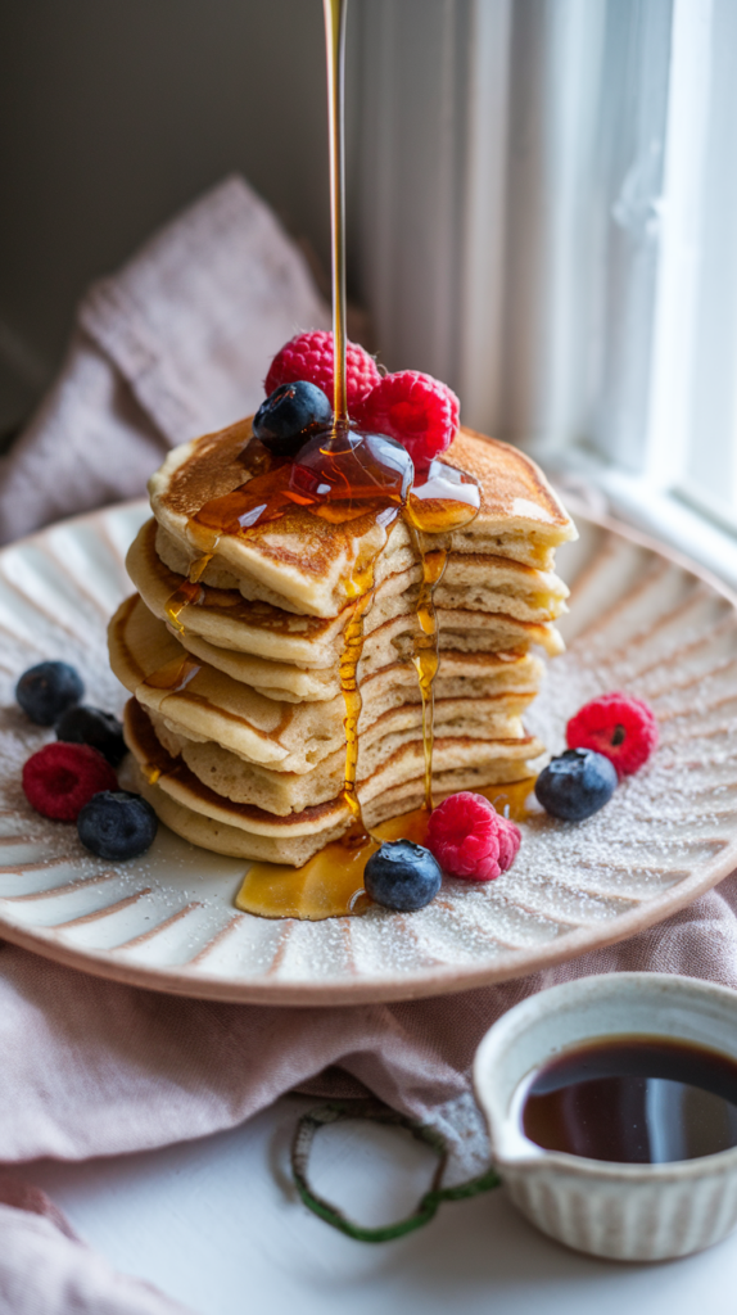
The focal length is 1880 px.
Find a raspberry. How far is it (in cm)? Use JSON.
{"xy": [320, 366], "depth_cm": 43.0}
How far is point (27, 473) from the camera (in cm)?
56.0
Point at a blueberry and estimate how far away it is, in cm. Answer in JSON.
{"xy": [575, 783], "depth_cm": 41.9}
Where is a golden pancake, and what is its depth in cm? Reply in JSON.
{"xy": [338, 550], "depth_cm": 39.8}
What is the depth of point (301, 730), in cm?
40.6
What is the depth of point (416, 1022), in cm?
37.7
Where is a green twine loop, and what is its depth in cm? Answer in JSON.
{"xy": [389, 1119], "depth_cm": 36.2}
